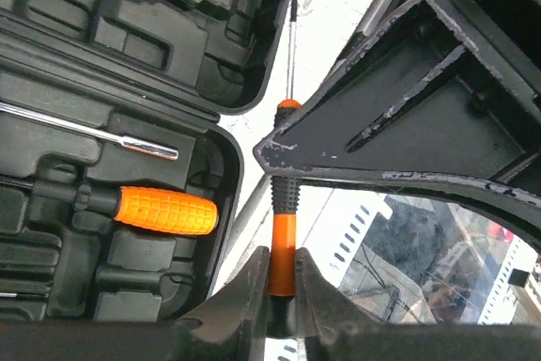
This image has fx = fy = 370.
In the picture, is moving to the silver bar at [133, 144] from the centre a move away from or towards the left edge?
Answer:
towards
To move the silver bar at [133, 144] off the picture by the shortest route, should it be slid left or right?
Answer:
left
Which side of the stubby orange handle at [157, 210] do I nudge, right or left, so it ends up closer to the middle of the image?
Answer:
left
